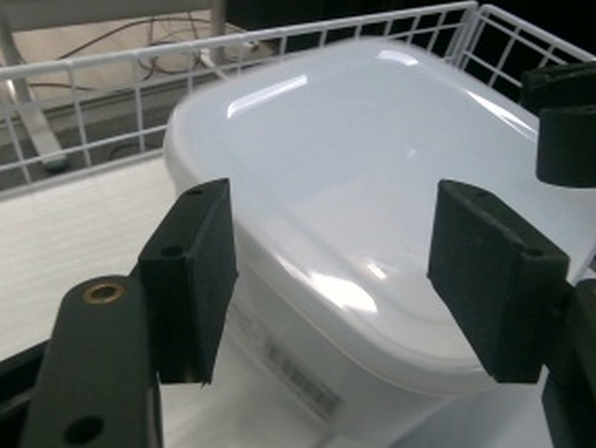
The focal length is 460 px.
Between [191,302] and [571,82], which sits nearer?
[191,302]

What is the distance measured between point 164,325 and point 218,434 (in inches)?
10.25

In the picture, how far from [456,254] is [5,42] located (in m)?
1.66

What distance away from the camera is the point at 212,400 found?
0.33 metres

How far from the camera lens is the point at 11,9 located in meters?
1.34

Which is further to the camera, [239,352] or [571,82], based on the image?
[239,352]

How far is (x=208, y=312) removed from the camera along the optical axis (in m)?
0.09

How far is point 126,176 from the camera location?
0.47 m

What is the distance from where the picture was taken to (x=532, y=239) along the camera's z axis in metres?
0.09

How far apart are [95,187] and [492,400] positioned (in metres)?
0.42

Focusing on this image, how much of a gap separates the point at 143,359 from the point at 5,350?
0.34 meters

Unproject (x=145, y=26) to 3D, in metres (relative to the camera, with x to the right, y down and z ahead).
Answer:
(-0.689, -0.894, 2.061)

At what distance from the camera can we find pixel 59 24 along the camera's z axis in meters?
1.42

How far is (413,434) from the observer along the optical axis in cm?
34.6

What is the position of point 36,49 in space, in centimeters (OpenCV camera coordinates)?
(-102.7, -68.7, 179.1)

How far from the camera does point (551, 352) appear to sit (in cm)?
8.0

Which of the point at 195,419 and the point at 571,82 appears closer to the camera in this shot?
the point at 571,82

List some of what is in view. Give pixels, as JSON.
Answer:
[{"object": "container", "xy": [352, 197]}]
